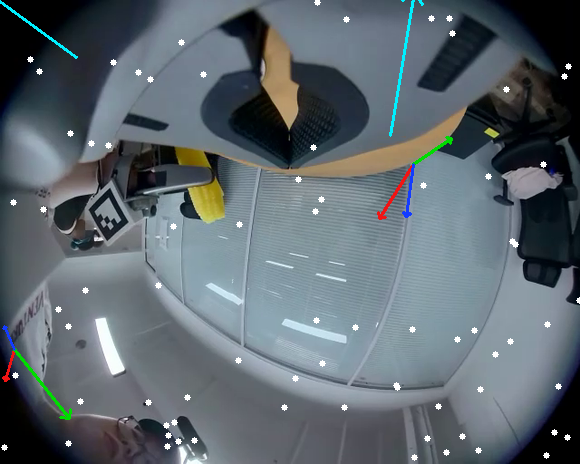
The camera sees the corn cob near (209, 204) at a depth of 17.8 cm.
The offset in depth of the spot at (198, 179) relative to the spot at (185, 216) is -99.3 cm.
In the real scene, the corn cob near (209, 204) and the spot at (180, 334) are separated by 304.2 cm, point to point.
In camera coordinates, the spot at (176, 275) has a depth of 158.5 cm.
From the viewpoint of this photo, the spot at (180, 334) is 171.8 cm away.
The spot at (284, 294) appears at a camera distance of 98.7 cm.
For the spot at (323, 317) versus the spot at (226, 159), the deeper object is the spot at (226, 159).
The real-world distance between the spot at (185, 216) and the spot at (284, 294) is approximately 118.0 cm.
